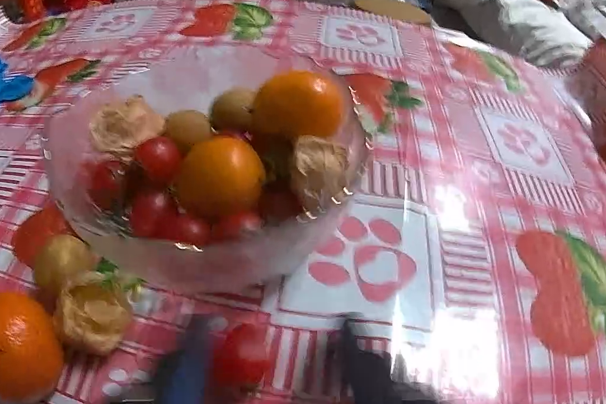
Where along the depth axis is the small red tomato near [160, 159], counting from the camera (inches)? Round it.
around 5 in
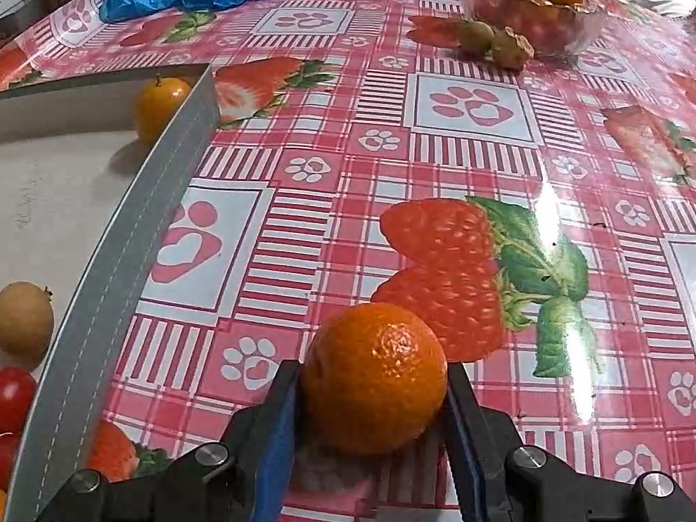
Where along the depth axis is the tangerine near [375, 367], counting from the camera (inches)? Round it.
around 4 in
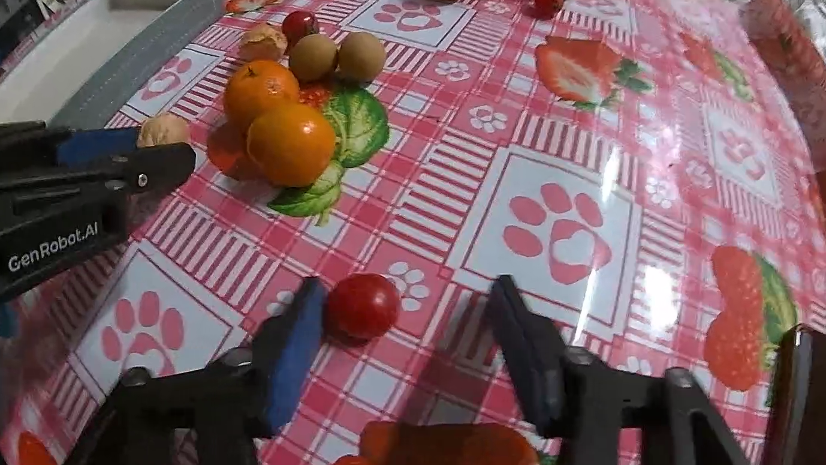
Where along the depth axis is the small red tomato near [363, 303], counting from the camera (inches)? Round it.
around 4 in
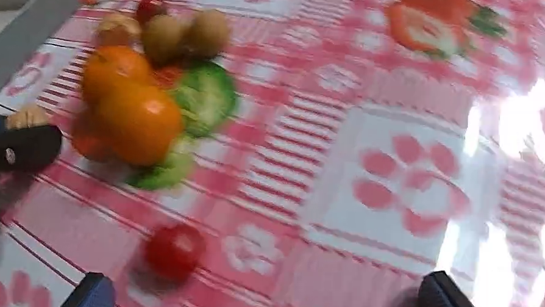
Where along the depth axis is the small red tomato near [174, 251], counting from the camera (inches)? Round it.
around 5 in
